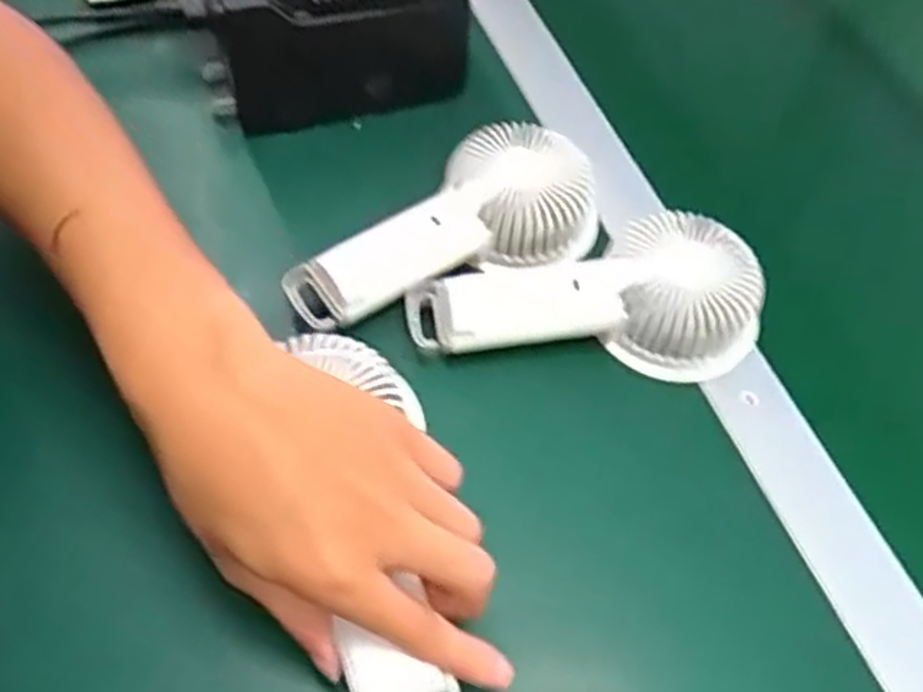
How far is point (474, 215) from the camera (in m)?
0.460
